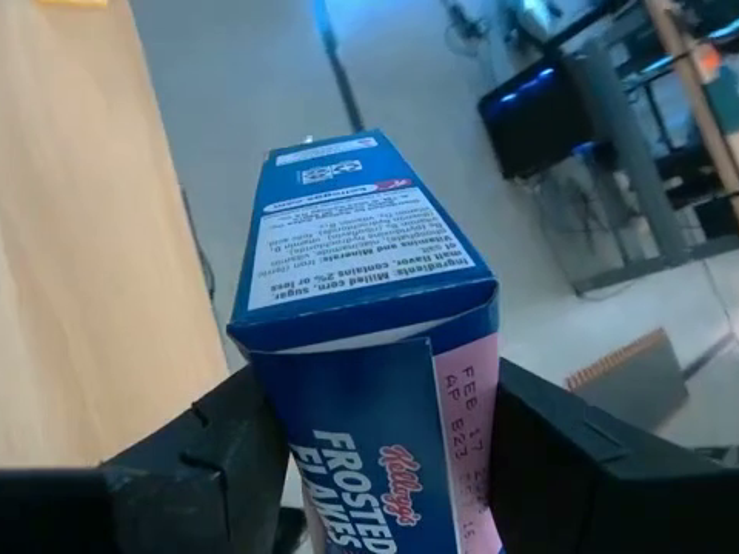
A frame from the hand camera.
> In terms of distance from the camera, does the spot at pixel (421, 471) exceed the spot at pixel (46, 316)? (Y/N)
N.
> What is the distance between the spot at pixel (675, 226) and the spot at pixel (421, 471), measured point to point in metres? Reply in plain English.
Looks like 2.87 m.
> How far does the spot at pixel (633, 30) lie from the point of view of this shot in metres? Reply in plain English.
It's about 2.71 m away.
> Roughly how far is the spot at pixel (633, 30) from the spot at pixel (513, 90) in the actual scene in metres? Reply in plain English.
roughly 0.76 m
